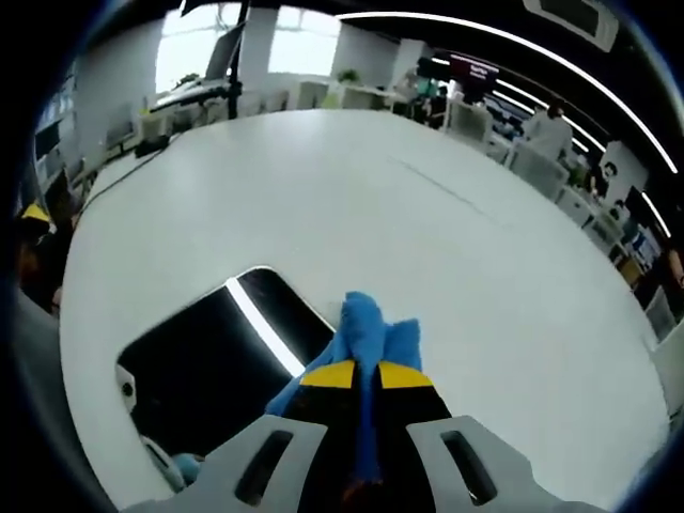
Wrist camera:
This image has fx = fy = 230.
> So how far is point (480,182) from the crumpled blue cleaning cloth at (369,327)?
48.2 centimetres
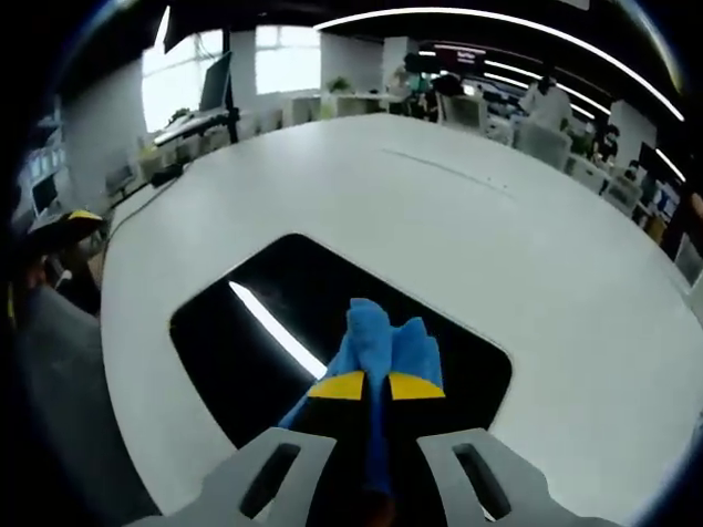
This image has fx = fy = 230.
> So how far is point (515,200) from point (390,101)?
386.3 centimetres
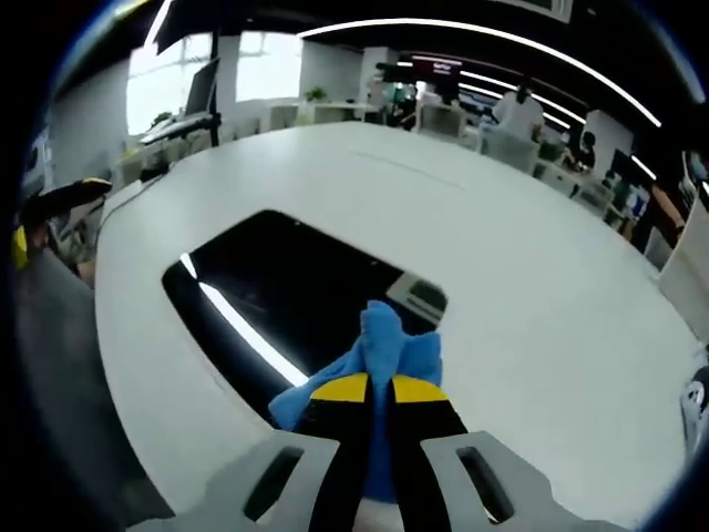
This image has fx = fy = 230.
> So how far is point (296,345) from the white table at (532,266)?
28.0 centimetres
